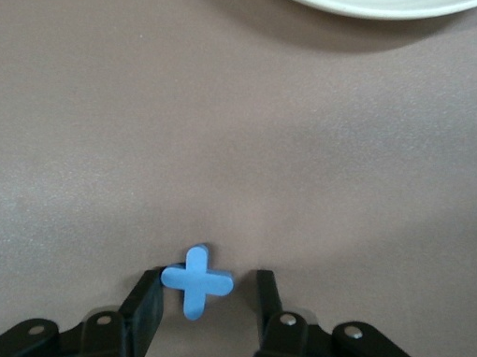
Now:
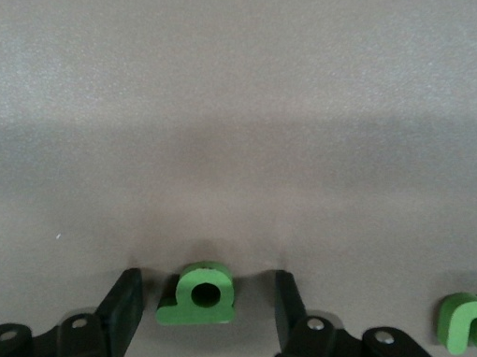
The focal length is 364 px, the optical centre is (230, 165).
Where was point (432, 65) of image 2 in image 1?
[384, 312]
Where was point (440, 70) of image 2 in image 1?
[392, 315]
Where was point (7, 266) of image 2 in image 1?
out of view
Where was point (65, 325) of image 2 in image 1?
on the gripper
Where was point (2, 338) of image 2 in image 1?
on the gripper
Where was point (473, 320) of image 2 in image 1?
out of view
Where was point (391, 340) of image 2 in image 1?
on the gripper
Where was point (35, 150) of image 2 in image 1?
out of view
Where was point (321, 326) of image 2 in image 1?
on the gripper
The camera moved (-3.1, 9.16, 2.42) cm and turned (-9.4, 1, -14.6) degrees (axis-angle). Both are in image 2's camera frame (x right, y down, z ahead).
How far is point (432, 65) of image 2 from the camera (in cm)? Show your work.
Match in image 1: (384, 312)
Lens distortion: small
Corrected for the turn = (384, 312) rotated by (9.4, -1, 14.6) degrees = (336, 277)
Shift in y = 277 - 65 = 212 px
Pixels from centre = 277 - 165 = 112 px
Depth = (focal length * move down - pixels from centre * move ahead) / shift = (364 * 9.16 - 112 * 2.42) / 212 = (3334.24 - 271.04) / 212 = 3063.2 / 212 = 14.4 cm
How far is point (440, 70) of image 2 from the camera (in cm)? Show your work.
Match in image 1: (392, 315)
Lens distortion: small
Corrected for the turn = (392, 315) rotated by (9.4, -1, 14.6) degrees = (342, 281)
Shift in y = 281 - 70 = 211 px
Pixels from centre = 281 - 165 = 116 px
Depth = (focal length * move down - pixels from centre * move ahead) / shift = (364 * 9.16 - 116 * 2.42) / 211 = (3334.24 - 280.72) / 211 = 3053.52 / 211 = 14.5 cm
